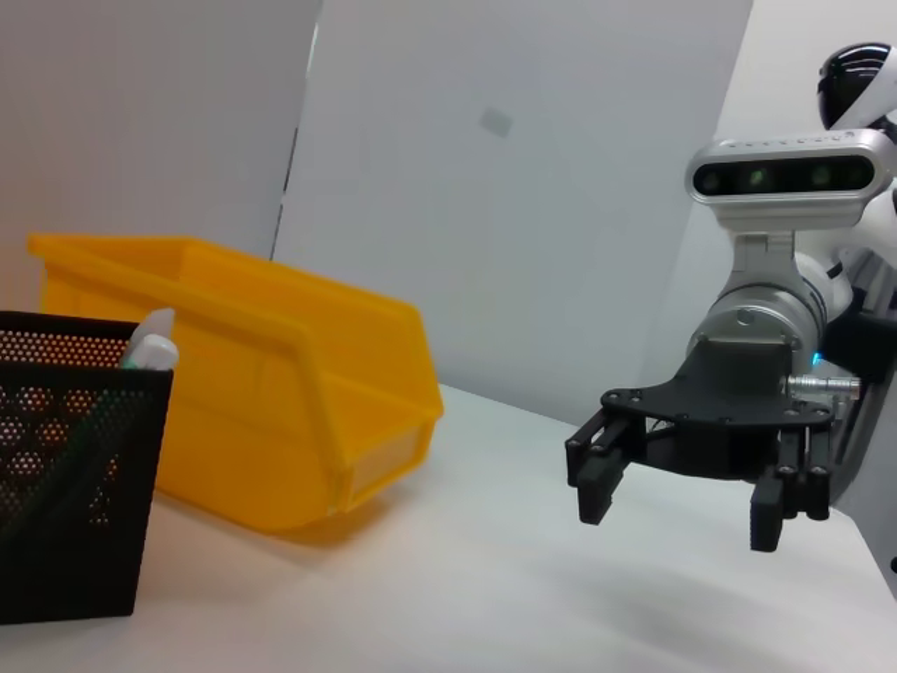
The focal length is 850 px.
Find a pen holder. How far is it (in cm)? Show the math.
Location: (65, 492)
Endpoints: (88, 318), (88, 619)
Apparent span = 619 - 318 = 301 px
Real span ≈ 13.1 cm
Depth = focal length * real span / apparent span = 850 * 13.1 / 301 = 37.0 cm
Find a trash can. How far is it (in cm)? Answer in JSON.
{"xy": [281, 408], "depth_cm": 43.5}
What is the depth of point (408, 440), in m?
0.51
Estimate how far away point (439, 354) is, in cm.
89.1
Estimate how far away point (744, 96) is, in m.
2.40
